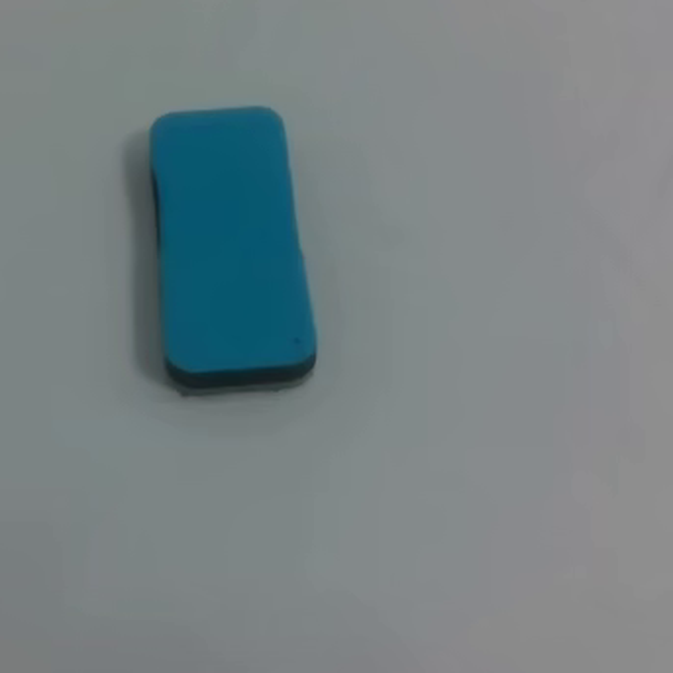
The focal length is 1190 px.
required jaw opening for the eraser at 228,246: 43 mm
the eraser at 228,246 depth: 358 mm
